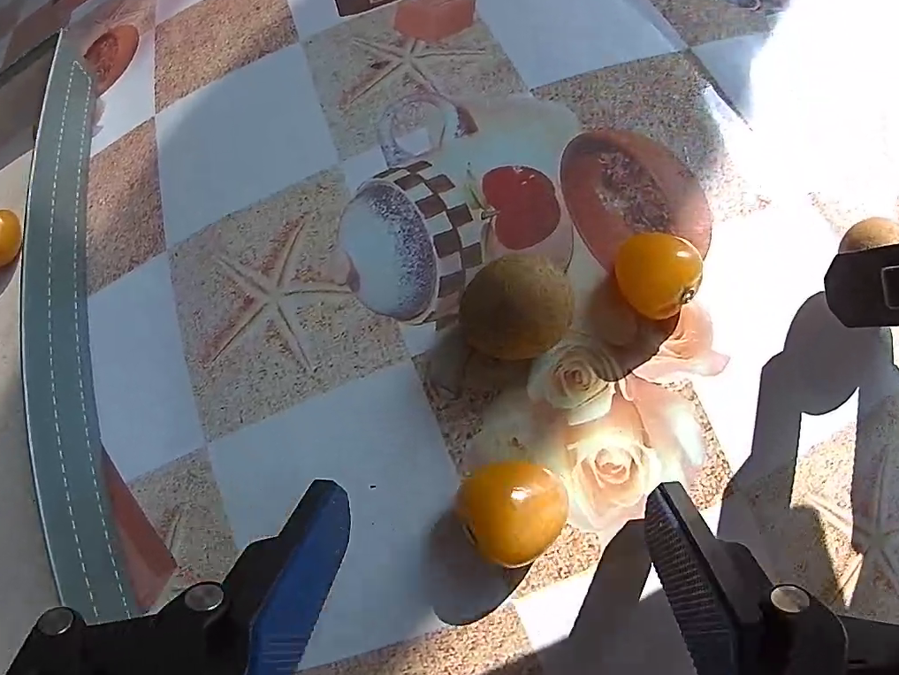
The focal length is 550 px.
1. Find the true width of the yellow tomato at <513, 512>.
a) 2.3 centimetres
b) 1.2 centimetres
a)
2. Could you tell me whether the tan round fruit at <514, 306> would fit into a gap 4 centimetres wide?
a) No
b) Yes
b)
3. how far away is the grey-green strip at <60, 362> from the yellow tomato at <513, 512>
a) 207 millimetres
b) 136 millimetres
b)
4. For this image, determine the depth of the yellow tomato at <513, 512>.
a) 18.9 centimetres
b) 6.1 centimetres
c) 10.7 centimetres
c)
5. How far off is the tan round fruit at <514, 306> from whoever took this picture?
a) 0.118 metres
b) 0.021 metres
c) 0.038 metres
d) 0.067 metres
a)
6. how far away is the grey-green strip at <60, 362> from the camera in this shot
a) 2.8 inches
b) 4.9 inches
b)
